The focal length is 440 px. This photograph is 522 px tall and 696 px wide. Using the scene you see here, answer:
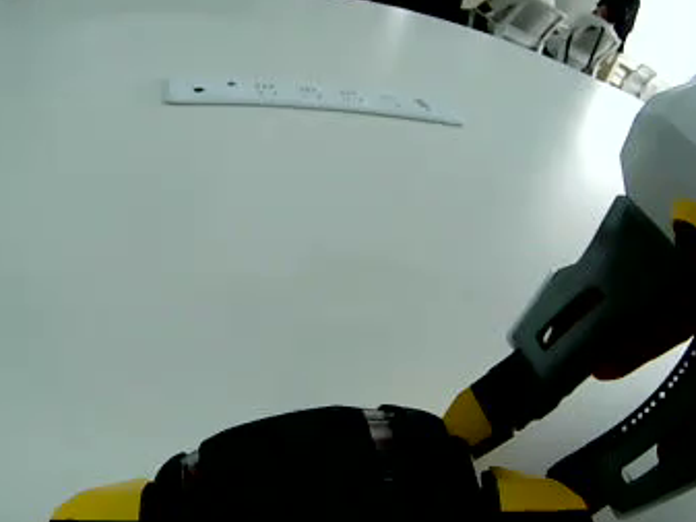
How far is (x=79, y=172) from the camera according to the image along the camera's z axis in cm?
22.7

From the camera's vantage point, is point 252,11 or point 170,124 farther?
point 252,11

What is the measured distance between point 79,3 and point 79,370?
0.582 metres

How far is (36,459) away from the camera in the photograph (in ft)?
0.394

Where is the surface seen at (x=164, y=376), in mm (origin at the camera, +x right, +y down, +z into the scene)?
(-73, 46, 160)

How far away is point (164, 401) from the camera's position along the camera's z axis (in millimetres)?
153

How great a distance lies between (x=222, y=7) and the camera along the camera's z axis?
50.4 cm

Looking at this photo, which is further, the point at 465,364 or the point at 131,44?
the point at 131,44

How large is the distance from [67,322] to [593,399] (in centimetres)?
26.5

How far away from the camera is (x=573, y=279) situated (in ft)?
0.467

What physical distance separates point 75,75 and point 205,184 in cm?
20.6

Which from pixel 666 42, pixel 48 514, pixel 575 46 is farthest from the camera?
pixel 666 42

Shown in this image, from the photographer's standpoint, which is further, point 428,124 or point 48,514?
point 428,124

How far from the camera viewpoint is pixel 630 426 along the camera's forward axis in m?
0.105

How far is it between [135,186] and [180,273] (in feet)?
0.239

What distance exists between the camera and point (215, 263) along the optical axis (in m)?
0.207

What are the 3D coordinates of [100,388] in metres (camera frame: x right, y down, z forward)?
(-0.097, 0.050, 0.148)

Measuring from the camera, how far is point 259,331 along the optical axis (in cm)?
18.8

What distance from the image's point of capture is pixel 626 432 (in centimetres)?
10.5

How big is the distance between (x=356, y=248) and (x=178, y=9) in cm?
45.6

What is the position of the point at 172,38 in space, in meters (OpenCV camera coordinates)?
(-0.185, -0.238, 0.397)

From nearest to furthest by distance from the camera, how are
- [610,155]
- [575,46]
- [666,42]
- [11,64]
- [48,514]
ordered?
[48,514] < [11,64] < [610,155] < [575,46] < [666,42]
